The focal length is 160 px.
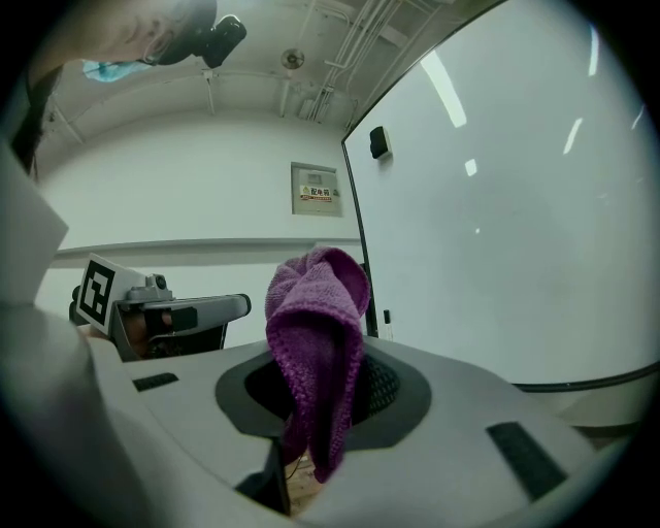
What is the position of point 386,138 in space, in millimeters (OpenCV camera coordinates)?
(176, -375, 391)

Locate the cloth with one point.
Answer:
[314, 341]

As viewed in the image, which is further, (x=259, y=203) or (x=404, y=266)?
(x=259, y=203)

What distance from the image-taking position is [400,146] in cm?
37.3

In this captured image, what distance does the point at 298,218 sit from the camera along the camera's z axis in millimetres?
1198

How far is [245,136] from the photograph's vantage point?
1163 mm

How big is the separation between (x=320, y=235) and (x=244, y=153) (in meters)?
1.030

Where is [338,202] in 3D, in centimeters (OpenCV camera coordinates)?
(9.2, -54.3, 140.7)

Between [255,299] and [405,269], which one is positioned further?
[255,299]

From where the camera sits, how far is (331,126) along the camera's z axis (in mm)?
1613

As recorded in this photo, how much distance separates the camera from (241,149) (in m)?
1.127

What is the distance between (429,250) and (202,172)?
158.5cm

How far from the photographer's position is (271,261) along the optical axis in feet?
3.964

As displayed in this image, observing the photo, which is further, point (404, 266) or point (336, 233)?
point (336, 233)

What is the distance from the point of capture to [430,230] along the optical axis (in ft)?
1.067

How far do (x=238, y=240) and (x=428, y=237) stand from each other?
1.157 meters

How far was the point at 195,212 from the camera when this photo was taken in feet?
2.974

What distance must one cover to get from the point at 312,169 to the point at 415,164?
50.53 inches
